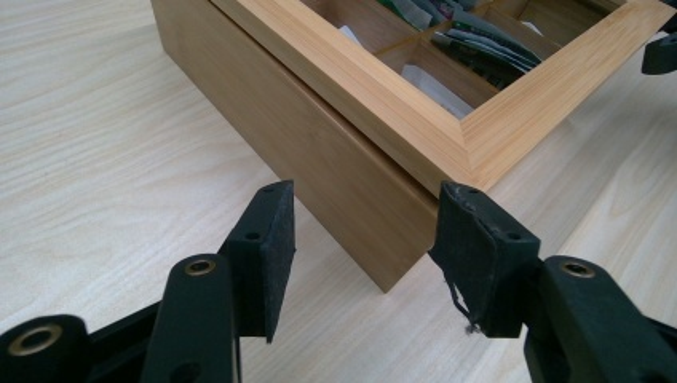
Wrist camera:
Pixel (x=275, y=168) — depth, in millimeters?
Around 201mm
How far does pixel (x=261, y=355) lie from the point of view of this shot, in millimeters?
Around 153mm
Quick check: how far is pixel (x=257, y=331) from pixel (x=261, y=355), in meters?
Around 0.09m
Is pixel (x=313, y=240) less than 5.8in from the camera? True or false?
False
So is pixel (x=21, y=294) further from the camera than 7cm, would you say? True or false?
True
